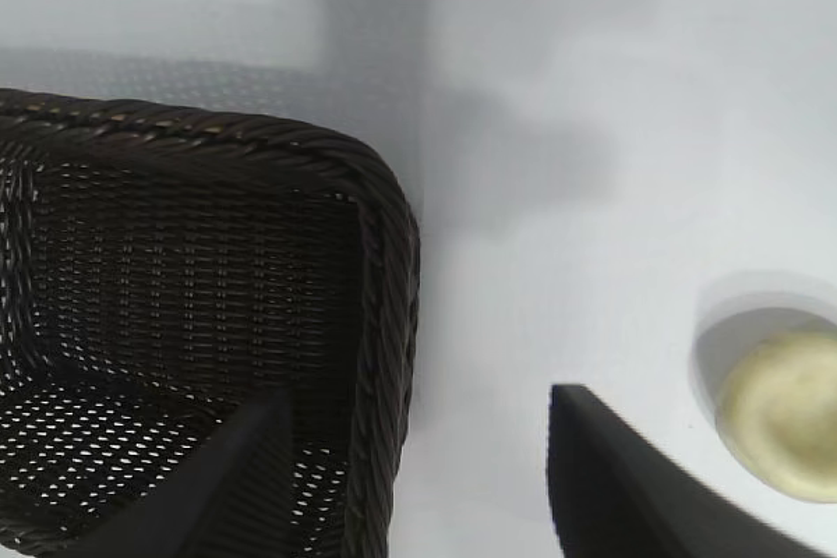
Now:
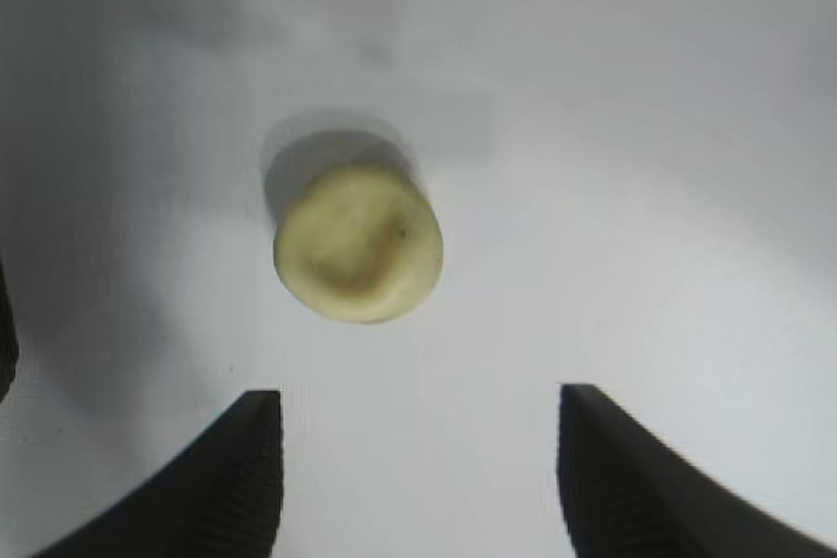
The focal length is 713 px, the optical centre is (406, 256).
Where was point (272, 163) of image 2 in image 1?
[713, 313]
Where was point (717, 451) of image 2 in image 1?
out of view
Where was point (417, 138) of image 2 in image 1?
out of view
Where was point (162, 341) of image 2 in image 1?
hidden
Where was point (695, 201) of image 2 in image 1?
out of view
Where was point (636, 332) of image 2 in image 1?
out of view
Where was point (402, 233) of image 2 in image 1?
out of view
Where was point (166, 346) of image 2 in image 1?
hidden
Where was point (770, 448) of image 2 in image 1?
out of view
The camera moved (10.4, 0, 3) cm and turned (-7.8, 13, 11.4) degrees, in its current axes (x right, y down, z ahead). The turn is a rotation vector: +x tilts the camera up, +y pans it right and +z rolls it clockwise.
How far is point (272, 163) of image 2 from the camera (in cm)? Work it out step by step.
In image 1: (713, 313)
Lens distortion: small
With the camera's turn undone = (713, 313) rotated by (7.8, -13, -11.4) degrees = (532, 173)
Parallax in x = 532 - 272 = 260 px
Pixels from centre = 532 - 406 = 126 px
Depth = (focal length * move right - pixels from centre * move ahead) / parallax = (713 * 10.4 - 126 * 3) / 260 = (7415.2 - 378) / 260 = 7037.2 / 260 = 27.1 cm
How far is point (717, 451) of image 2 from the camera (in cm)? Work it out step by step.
In image 1: out of view, so can't triangulate
Depth ≈ 28.7 cm
